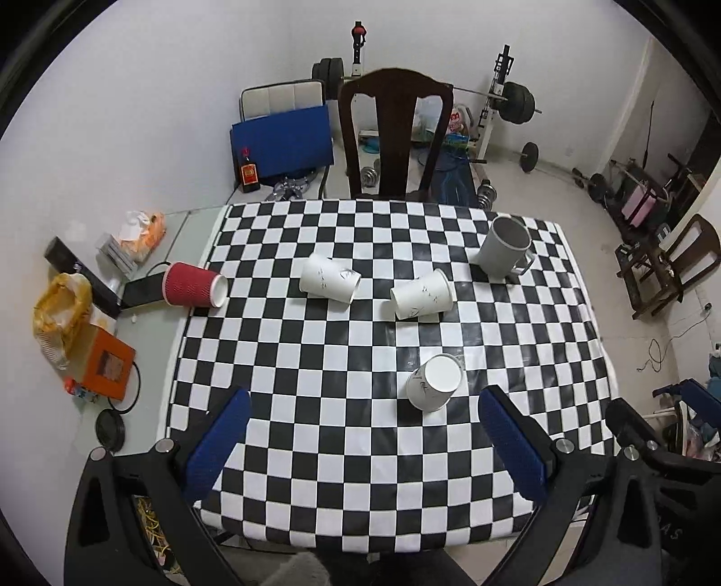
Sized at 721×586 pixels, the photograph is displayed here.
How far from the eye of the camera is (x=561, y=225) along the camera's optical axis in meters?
1.695

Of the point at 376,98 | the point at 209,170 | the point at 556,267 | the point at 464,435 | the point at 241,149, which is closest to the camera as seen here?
the point at 464,435

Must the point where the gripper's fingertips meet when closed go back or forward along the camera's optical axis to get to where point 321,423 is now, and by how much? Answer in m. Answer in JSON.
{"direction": "forward", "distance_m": 0.263}

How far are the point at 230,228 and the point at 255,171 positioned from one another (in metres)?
0.655

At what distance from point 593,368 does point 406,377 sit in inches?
16.42

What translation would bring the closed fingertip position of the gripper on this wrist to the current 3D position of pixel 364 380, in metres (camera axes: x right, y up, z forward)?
(0.003, -0.084, 0.298)

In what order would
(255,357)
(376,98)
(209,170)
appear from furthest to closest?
(209,170), (376,98), (255,357)

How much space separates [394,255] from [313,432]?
1.181ft

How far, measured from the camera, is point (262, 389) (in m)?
0.416

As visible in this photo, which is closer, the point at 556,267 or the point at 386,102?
the point at 556,267

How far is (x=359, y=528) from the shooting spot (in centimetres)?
31.1

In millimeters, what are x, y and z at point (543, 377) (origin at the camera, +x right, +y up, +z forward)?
(334, -133, 422)

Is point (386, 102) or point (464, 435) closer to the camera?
point (464, 435)

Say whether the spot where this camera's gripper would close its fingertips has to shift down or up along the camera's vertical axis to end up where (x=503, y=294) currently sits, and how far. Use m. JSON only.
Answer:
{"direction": "up", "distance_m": 0.057}

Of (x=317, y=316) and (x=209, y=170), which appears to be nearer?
(x=317, y=316)

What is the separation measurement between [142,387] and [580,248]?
97.37 inches

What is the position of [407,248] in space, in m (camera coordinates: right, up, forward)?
(0.091, 0.116, 0.553)

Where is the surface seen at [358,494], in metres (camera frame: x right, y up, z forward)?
(-0.006, -0.278, 0.340)

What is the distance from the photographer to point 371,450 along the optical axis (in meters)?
0.374

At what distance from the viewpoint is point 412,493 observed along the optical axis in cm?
33.9

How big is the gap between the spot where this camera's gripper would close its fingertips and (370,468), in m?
0.310

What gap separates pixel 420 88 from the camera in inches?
30.15

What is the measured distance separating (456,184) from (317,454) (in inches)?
67.36

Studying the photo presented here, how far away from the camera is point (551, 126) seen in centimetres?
169.3

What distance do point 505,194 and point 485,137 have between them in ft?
1.606

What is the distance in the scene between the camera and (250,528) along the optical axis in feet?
0.982

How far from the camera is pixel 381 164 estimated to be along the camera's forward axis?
100.5 centimetres
